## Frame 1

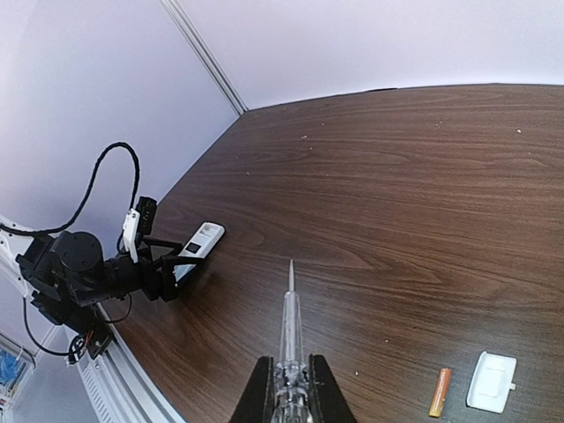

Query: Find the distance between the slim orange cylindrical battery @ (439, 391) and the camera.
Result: around 19.5 cm
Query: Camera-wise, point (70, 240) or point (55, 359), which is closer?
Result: point (70, 240)
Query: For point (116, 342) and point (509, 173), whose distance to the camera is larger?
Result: point (116, 342)
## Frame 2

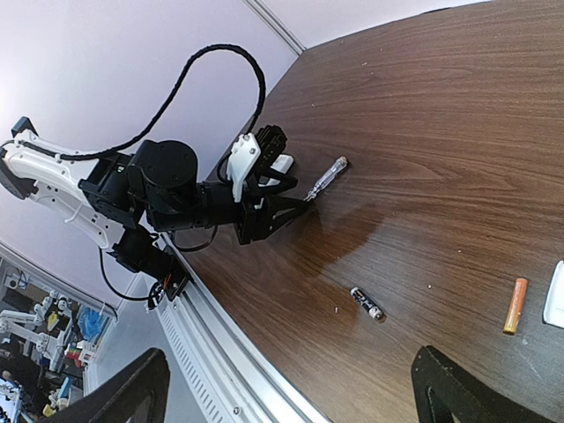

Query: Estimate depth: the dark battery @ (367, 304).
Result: around 26.7 cm
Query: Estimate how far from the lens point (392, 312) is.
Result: around 25.4 cm
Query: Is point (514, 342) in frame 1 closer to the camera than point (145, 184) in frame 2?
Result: yep
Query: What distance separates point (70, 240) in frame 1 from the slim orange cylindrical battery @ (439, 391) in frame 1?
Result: around 42.3 cm
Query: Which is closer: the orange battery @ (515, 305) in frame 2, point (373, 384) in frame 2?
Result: the orange battery @ (515, 305) in frame 2
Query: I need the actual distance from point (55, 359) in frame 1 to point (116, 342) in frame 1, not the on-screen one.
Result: around 26.3 cm
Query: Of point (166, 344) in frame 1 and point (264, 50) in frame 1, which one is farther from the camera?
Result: point (264, 50) in frame 1
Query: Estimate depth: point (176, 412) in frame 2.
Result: around 35.9 cm
